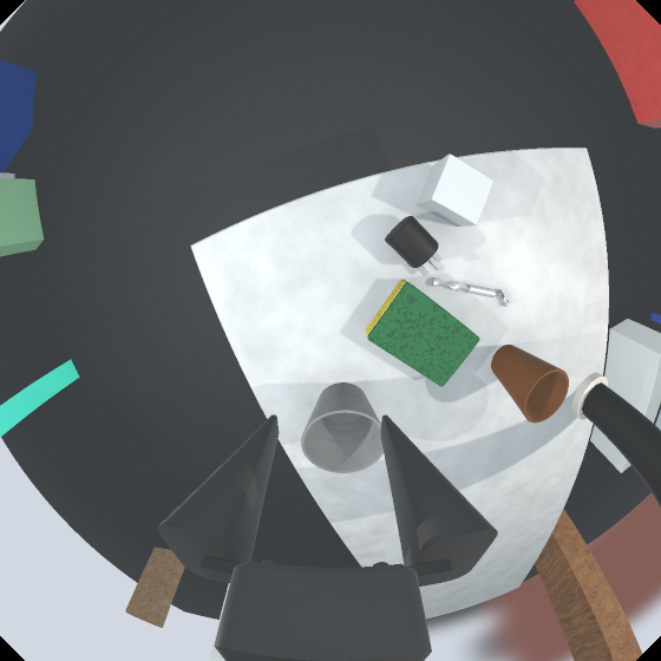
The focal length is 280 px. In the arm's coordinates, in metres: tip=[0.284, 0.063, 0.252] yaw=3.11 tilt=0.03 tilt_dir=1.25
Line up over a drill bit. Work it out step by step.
Drill bit: pixel (464, 287)
Going straight down, the gripper lands at: (332, 336)
Offset right in the picture ≈ 0.152 m
Offset up in the picture ≈ 0.063 m
Picture right, in the arm's axes = (cos(yaw), sin(yaw)) = (cos(3.11), sin(3.11)) = (-1.000, 0.032)
Picture up, in the arm's axes = (-sin(yaw), cos(yaw)) = (-0.032, -1.000)
Move = offset right × picture right + offset up × picture up = 0.152 × (-1.000, 0.032) + 0.063 × (-0.032, -1.000) = (-0.154, -0.058) m
Target = tip + move = (0.284, 0.063) + (-0.154, -0.058) = (0.130, 0.005) m
Distance to move = √((-0.154)² + (-0.058)²) = 0.165 m
Already lined up (within 0.02 m)? 0.165 ≥ 0.02, so no
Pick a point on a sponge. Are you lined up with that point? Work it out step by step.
Sponge: pixel (421, 333)
Going straight down, the gripper lands at: (332, 336)
Offset right in the picture ≈ 0.097 m
Offset up in the picture ≈ 0.014 m
Picture right, in the arm's axes = (cos(yaw), sin(yaw)) = (cos(3.11), sin(3.11)) = (-1.000, 0.032)
Picture up, in the arm's axes = (-sin(yaw), cos(yaw)) = (-0.032, -1.000)
Move = offset right × picture right + offset up × picture up = 0.097 × (-1.000, 0.032) + 0.014 × (-0.032, -1.000) = (-0.097, -0.011) m
Target = tip + move = (0.284, 0.063) + (-0.097, -0.011) = (0.187, 0.052) m
Distance to move = √((-0.097)² + (-0.011)²) = 0.098 m
Lined up (within 0.02 m)? 0.098 ≥ 0.02, so no
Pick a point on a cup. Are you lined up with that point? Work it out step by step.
Cup: pixel (342, 432)
Going straight down, the gripper lands at: (332, 336)
Offset right in the picture ≈ 0.013 m
Offset up in the picture ≈ -0.125 m
Picture right, in the arm's axes = (cos(yaw), sin(yaw)) = (cos(3.11), sin(3.11)) = (-1.000, 0.032)
Picture up, in the arm's axes = (-sin(yaw), cos(yaw)) = (-0.032, -1.000)
Move = offset right × picture right + offset up × picture up = 0.013 × (-1.000, 0.032) + (-0.125) × (-0.032, -1.000) = (-0.009, 0.125) m
Target = tip + move = (0.284, 0.063) + (-0.009, 0.125) = (0.275, 0.188) m
Distance to move = √((-0.009)² + 0.125²) = 0.125 m
Lined up (within 0.02 m)? 0.125 ≥ 0.02, so no
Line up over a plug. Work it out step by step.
Plug: pixel (414, 244)
Going straight down, the gripper lands at: (332, 336)
Offset right in the picture ≈ 0.080 m
Offset up in the picture ≈ 0.108 m
Picture right, in the arm's axes = (cos(yaw), sin(yaw)) = (cos(3.11), sin(3.11)) = (-1.000, 0.032)
Picture up, in the arm's axes = (-sin(yaw), cos(yaw)) = (-0.032, -1.000)
Move = offset right × picture right + offset up × picture up = 0.080 × (-1.000, 0.032) + 0.108 × (-0.032, -1.000) = (-0.083, -0.105) m
Target = tip + move = (0.284, 0.063) + (-0.083, -0.105) = (0.201, -0.042) m
Distance to move = √((-0.083)² + (-0.105)²) = 0.134 m
Already lined up (within 0.02 m)? 0.134 ≥ 0.02, so no
